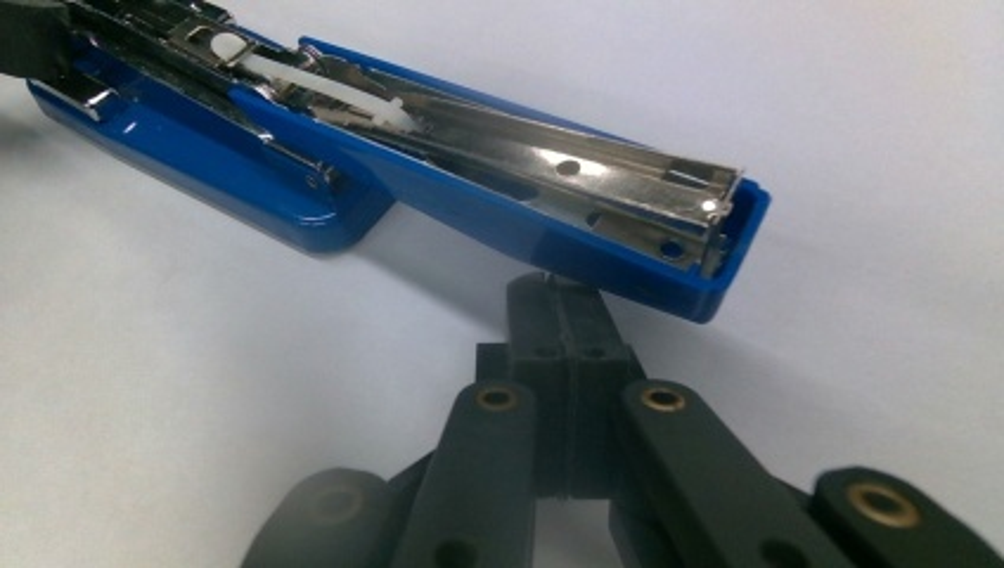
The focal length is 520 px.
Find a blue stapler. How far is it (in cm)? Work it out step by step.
Location: (304, 136)
Endpoints: (338, 249), (395, 68)
Size in the image = √((395 - 338)² + (249 - 68)²) = 190 px
True size ≈ 4.5 cm
Depth = focal length · true size / size in the image = 520 · 4.5 / 190 = 12.3 cm
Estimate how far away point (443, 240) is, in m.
0.13
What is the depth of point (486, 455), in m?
0.06
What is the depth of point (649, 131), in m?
0.15
